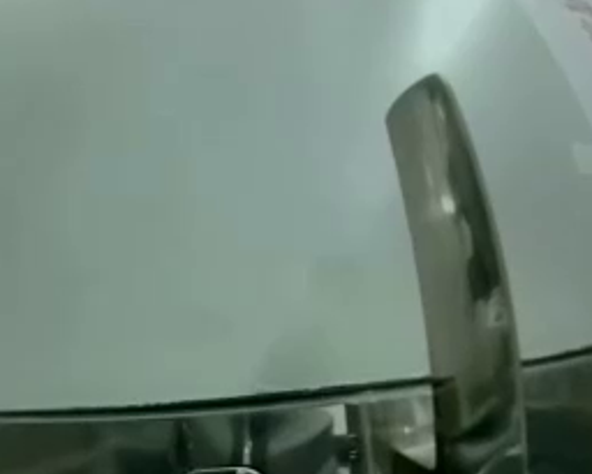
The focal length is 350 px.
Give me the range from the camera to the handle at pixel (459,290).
About 8.6 cm from the camera.
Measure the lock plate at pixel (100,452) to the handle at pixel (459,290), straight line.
Looks like 13.8 cm.
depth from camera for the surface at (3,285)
13.6 cm from the camera.
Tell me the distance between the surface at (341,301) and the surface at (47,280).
Around 13.6 cm, point to point.
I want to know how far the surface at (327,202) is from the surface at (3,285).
approx 16.4 cm
